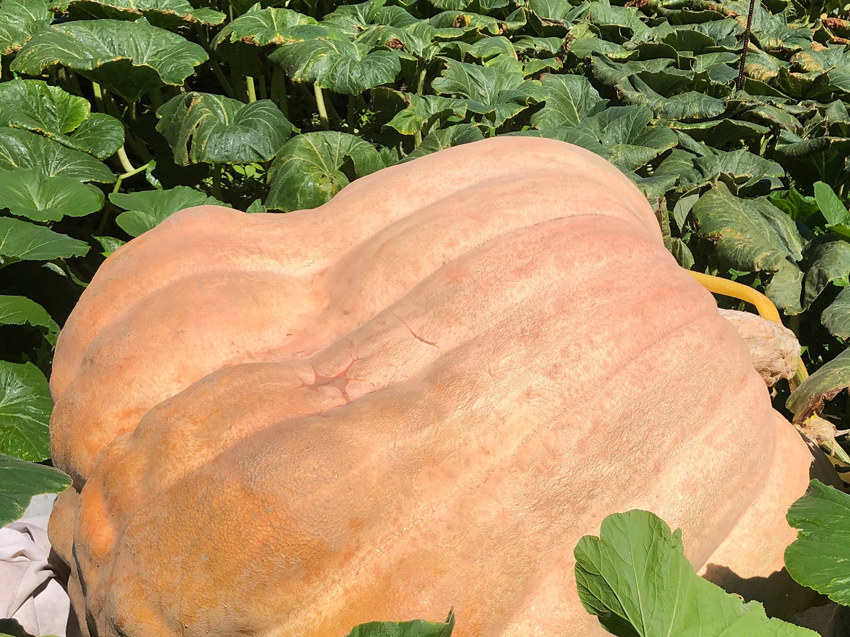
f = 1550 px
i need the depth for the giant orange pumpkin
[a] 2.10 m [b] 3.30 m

a

